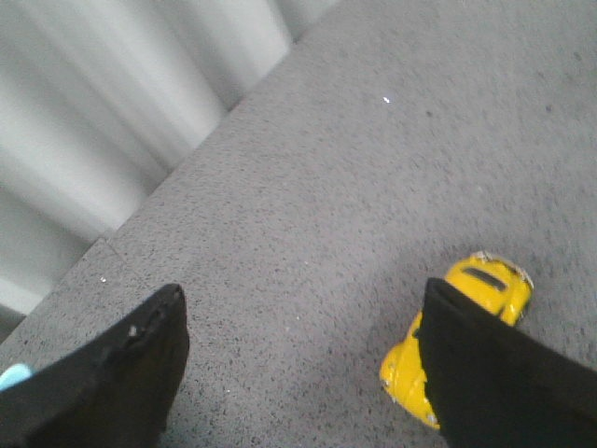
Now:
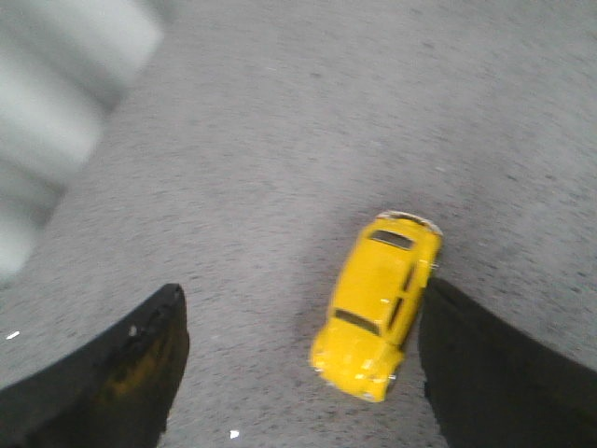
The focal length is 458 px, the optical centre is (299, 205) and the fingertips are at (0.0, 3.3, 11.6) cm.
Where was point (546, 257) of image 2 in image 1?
out of view
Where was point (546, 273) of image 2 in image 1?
out of view
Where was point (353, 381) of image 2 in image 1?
[418, 402]
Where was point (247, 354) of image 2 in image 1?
[316, 351]
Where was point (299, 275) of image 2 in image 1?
[380, 293]
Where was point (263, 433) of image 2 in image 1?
[317, 428]
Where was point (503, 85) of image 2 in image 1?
out of view
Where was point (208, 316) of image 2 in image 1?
[284, 308]
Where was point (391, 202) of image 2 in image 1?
[485, 246]
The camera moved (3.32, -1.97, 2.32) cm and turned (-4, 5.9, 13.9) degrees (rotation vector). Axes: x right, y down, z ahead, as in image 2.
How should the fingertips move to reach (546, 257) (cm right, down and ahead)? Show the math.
In image 1: out of view, so can't triangulate
Estimated depth ≈ 25.2 cm
Right of the camera ≈ 13.4 cm
Down from the camera ≈ 2.8 cm
From the fingertips = (right, down, depth) − fingertips = (13.4, 2.8, 25.2) − (0.0, 3.3, 11.6) = (13.4, -0.5, 13.6) cm
If I closed now, would that point be between the fingertips? no
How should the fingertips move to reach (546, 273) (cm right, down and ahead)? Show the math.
In image 1: out of view, so can't triangulate
Estimated depth ≈ 24.9 cm
Right of the camera = (x − centre x) × depth / focal length = (546 − 299) × 24.9 / 458 = 13.4 cm
Down from the camera = (y − centre y) × depth / focal length = (273 − 205) × 24.9 / 458 = 3.7 cm
From the fingertips = (right, down, depth) − fingertips = (13.4, 3.7, 24.9) − (0.0, 3.3, 11.6) = (13.4, 0.4, 13.3) cm
If I closed now, would that point be between the fingertips? no
